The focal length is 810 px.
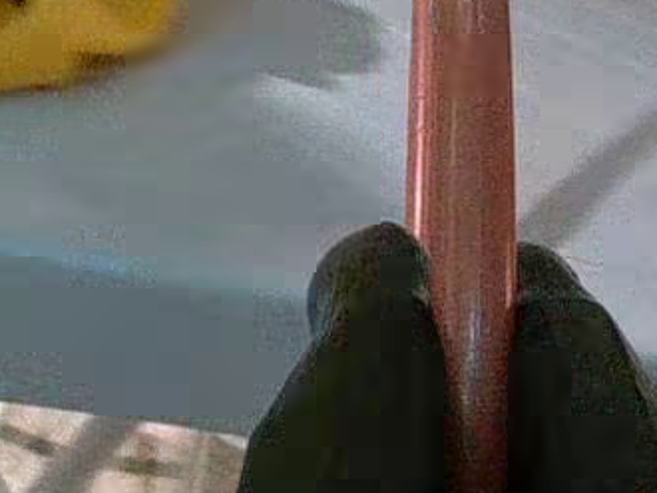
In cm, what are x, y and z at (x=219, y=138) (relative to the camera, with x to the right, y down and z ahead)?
(-2.4, -2.4, 18.3)

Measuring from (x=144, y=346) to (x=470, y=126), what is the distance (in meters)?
0.09

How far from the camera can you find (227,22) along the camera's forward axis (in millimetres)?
251

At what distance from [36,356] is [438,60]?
0.319 ft

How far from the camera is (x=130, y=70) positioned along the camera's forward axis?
20.1 cm

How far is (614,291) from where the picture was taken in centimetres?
16.9

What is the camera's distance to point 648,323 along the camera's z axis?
16.1 cm

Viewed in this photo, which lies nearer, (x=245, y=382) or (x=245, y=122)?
(x=245, y=382)

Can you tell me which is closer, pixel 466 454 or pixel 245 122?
pixel 466 454

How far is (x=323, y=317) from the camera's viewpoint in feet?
0.27

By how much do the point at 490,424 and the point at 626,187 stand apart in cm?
16.8

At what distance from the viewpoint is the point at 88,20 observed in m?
0.18

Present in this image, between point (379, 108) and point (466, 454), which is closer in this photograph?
point (466, 454)

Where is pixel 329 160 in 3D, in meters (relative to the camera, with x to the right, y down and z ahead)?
(0.000, -0.020, 0.188)

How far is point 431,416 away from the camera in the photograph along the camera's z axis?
63 millimetres

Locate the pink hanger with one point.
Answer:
(464, 78)

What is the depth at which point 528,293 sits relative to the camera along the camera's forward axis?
0.08m

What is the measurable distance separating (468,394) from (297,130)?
0.437 feet
